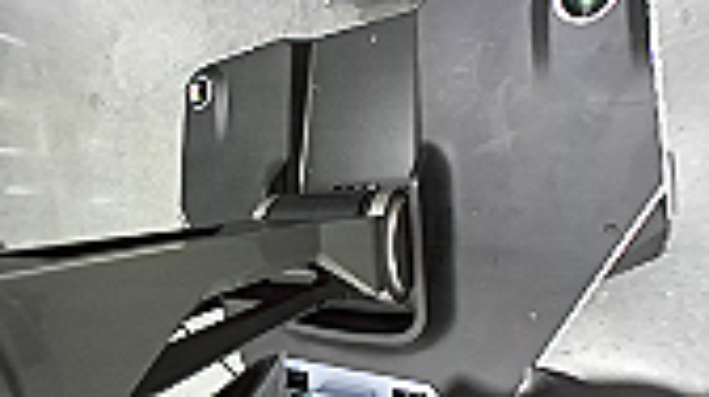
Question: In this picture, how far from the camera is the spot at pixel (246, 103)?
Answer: 590 millimetres

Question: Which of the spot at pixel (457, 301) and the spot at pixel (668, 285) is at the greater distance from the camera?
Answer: the spot at pixel (668, 285)

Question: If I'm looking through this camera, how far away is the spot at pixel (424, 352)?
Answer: 406 millimetres

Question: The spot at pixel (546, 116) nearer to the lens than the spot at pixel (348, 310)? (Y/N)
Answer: Y

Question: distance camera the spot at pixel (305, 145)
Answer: 565 millimetres

